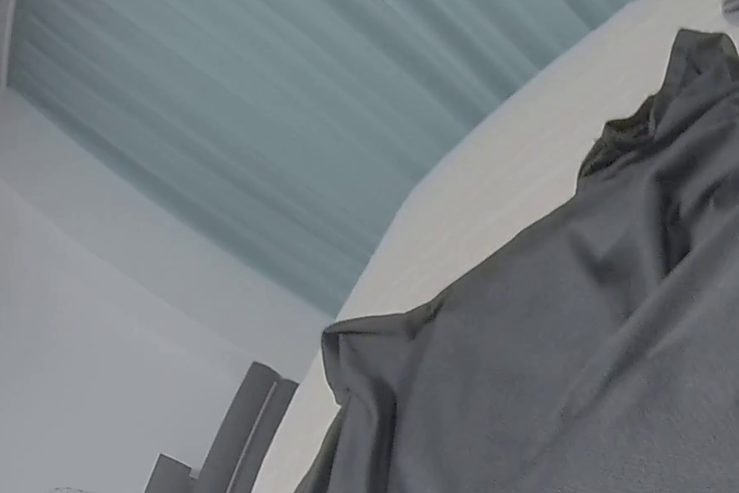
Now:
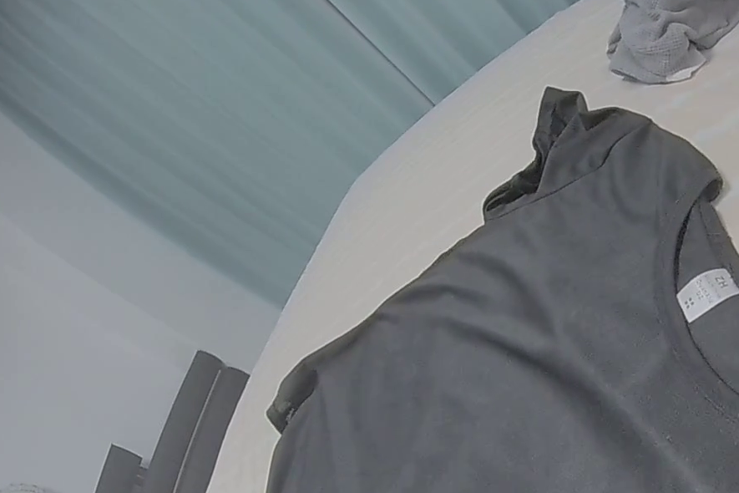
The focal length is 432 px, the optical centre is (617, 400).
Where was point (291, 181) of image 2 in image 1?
[348, 190]
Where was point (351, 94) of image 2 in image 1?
[409, 99]
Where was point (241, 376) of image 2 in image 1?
[292, 386]
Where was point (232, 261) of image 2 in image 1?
[289, 270]
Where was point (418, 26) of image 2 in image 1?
[478, 25]
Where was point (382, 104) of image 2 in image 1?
[440, 109]
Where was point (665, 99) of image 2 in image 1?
out of view
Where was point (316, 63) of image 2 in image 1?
[371, 65]
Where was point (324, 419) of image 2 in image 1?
[350, 483]
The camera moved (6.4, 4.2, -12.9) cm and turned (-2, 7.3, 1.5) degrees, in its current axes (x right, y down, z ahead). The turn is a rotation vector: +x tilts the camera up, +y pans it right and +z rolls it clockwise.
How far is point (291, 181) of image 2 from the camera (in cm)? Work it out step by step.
Match in image 1: (348, 190)
Lens distortion: too large to triangulate
Depth by eye: about 151.6 cm
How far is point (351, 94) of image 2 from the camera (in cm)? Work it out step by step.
Match in image 1: (409, 99)
Lens distortion: too large to triangulate
Depth by eye: about 126.1 cm
